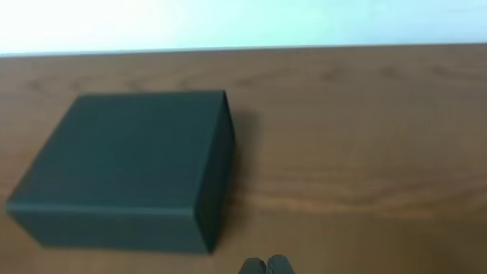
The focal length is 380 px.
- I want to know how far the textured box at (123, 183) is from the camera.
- Around 37 centimeters.
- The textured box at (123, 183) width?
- Probably around 22 centimeters.
